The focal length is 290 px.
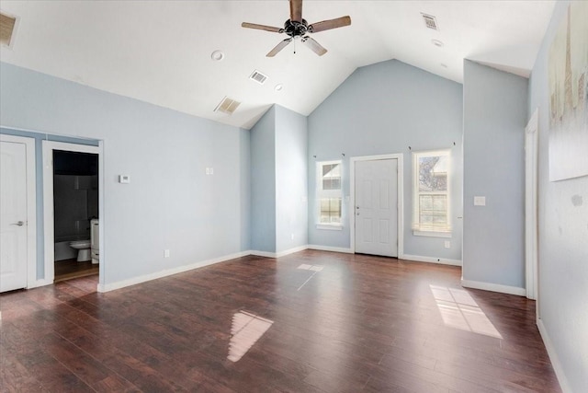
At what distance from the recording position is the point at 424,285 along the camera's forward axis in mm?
4195

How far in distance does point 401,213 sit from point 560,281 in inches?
155

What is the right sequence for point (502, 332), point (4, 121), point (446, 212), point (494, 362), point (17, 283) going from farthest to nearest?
point (446, 212), point (17, 283), point (4, 121), point (502, 332), point (494, 362)

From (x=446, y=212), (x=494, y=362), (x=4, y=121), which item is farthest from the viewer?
(x=446, y=212)

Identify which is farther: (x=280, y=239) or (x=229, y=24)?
(x=280, y=239)

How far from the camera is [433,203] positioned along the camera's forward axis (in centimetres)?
564

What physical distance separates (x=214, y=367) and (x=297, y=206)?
4699 mm

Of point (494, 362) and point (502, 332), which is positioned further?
point (502, 332)

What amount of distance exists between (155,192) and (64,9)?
2.55 m

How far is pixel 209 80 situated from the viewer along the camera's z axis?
481cm

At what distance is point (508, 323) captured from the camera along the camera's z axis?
2947mm

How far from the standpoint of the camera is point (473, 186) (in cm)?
403

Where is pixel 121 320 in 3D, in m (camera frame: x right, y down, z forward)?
(-1.86, 1.34, 3.12)

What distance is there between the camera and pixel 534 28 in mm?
2689

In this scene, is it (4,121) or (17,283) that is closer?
(4,121)

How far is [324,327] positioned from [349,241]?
3.78m

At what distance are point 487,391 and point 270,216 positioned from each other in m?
4.69

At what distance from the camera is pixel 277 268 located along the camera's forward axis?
5.26 meters

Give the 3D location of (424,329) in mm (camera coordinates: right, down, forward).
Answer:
(1285, 1307, 2840)

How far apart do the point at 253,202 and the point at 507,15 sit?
5.11 m

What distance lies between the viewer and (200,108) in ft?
17.4

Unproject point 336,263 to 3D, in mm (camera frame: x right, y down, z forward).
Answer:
(823, 1293, 5578)

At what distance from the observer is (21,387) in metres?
2.05
